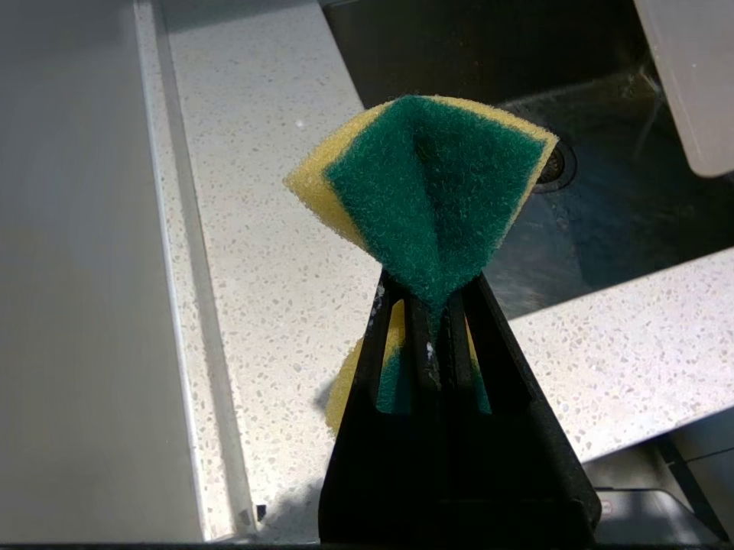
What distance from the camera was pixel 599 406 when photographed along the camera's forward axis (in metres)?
0.303

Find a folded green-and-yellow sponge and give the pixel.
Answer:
(430,184)

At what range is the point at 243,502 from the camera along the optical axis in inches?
10.83

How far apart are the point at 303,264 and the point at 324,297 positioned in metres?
0.032

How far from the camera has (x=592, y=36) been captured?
26.59 inches

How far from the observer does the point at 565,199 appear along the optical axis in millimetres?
654

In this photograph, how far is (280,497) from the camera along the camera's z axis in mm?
291

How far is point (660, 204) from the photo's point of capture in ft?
2.107

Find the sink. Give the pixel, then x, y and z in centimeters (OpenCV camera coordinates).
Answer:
(622,207), at (34.0, -9.0, 64.5)

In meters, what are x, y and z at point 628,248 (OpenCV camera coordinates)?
(0.327, -0.033, 0.606)

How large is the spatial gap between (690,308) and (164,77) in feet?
1.477

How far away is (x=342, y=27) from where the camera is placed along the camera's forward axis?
576mm

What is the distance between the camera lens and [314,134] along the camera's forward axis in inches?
16.94

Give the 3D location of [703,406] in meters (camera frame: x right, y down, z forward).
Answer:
(0.211, 0.083, 0.299)

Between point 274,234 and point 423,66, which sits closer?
point 274,234

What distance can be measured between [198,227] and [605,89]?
2.155 ft

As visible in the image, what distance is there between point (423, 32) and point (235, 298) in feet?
1.429

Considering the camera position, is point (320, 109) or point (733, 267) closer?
point (733, 267)

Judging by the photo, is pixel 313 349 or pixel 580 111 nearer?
pixel 313 349
